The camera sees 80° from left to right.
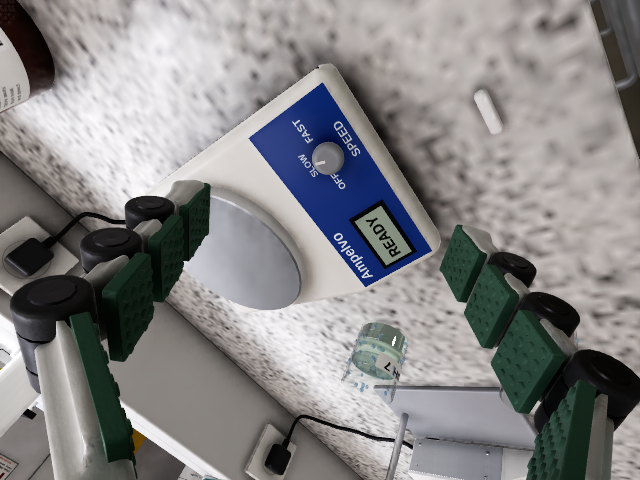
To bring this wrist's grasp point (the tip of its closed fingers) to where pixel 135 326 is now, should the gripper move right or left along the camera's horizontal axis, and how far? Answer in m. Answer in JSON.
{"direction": "left", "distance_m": 0.052}

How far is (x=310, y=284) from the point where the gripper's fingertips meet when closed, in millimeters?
183

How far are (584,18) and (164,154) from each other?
346 millimetres

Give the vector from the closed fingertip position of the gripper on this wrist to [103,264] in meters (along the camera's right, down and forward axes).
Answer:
(-0.058, 0.007, -0.055)

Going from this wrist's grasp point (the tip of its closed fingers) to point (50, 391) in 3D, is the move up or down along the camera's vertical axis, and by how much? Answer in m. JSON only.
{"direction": "down", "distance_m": 0.028}

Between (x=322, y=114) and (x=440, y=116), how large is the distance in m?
0.078

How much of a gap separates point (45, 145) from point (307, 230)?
373 millimetres

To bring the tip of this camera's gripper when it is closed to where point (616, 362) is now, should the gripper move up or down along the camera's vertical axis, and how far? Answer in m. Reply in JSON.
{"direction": "down", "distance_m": 0.031}

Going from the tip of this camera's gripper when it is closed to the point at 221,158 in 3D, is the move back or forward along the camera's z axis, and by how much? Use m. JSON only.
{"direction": "forward", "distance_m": 0.119}

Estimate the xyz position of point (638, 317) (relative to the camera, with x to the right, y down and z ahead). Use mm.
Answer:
(245, 60, 295)

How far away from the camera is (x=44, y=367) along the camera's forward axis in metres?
0.073

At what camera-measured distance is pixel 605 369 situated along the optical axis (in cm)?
8.9

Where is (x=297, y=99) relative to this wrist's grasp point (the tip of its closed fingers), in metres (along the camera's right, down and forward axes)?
(-0.018, -0.086, 0.088)

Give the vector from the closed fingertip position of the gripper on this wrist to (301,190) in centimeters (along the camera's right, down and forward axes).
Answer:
(-1.7, -3.4, 11.6)

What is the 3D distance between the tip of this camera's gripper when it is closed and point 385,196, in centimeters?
12.8

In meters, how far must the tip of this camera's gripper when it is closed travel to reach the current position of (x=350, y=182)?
0.120

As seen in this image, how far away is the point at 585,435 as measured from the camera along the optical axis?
73 millimetres

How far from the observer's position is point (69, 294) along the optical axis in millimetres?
80

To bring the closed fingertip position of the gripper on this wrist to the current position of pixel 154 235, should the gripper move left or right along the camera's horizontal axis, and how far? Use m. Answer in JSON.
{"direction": "left", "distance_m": 0.051}

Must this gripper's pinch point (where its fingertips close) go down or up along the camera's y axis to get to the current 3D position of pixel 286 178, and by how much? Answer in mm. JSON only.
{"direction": "up", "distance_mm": 41}
